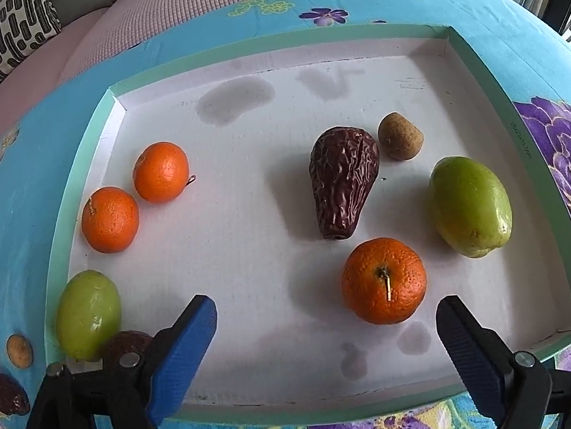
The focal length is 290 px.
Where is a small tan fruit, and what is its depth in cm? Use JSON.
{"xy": [401, 138], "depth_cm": 14.8}
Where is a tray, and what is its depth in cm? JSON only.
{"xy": [290, 354], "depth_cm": 12.4}
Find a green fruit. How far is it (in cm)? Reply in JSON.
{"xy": [470, 207], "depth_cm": 11.5}
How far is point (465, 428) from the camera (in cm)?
10.3
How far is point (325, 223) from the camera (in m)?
0.135
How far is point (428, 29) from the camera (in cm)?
18.6
